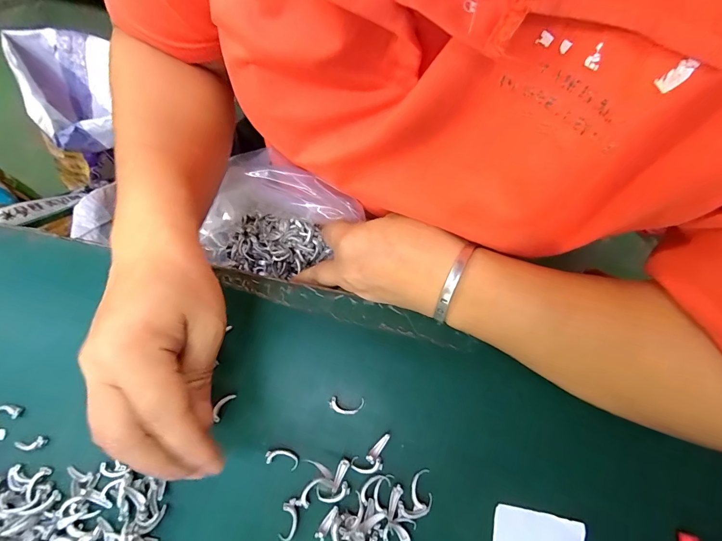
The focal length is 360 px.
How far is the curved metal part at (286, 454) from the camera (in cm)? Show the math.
Edge pixels: (265, 453), (299, 463)
Actual size ≈ 2.3 cm
Size in the image = √((299 - 265)² + (463 - 453)²) = 35 px
Depth = focal length · actual size / size in the image = 360 · 2.3 / 35 = 23.7 cm
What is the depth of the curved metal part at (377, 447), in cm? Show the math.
Edge pixels: (390, 434), (367, 461)
Actual size ≈ 2.3 cm
Size in the image = √((390 - 367)² + (461 - 434)²) = 35 px
Depth = focal length · actual size / size in the image = 360 · 2.3 / 35 = 23.7 cm
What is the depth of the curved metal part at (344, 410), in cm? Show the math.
Edge pixels: (328, 402), (364, 405)
Actual size ≈ 2.4 cm
Size in the image = √((364 - 328)² + (405 - 402)²) = 36 px
Depth = focal length · actual size / size in the image = 360 · 2.4 / 36 = 24.0 cm
